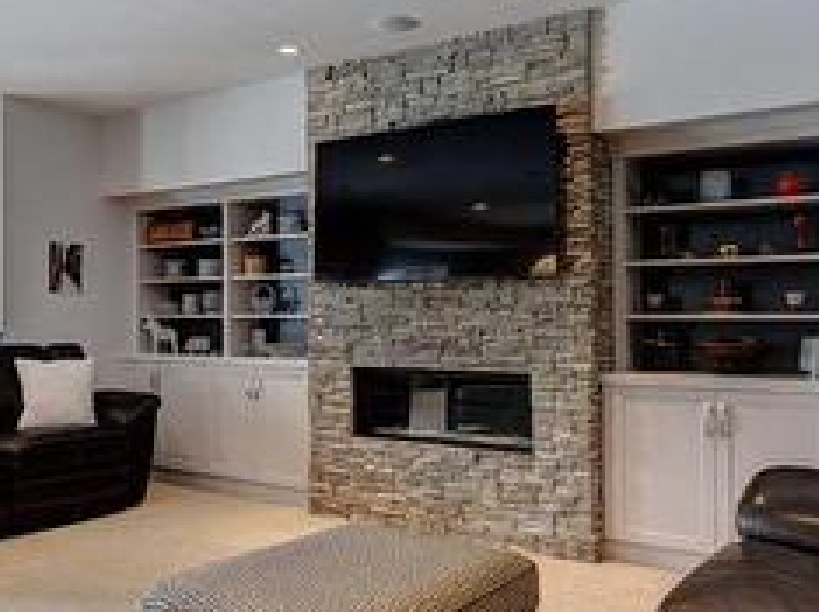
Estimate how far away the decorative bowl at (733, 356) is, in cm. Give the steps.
Edges: (692, 356), (765, 356)
Physical size ≈ 32.9 cm
Size in the image = 765 - 692 = 73 px
Focal length ≈ 860 px
Distance = focal length * physical size / size in the image = 860 * 32.9 / 73 = 387.6 cm
